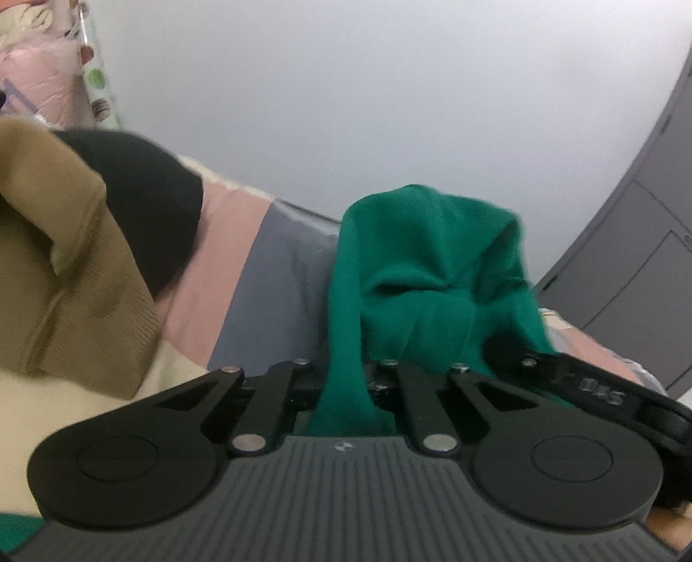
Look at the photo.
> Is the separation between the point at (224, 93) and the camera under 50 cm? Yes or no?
No
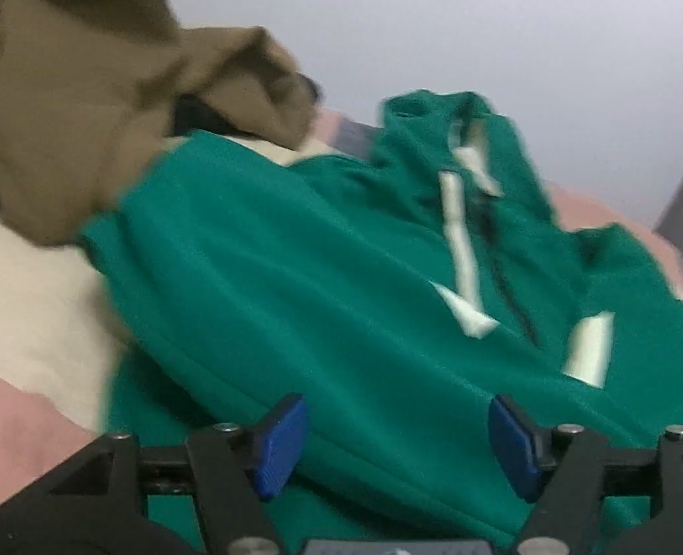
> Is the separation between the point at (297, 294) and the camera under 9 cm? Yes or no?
No
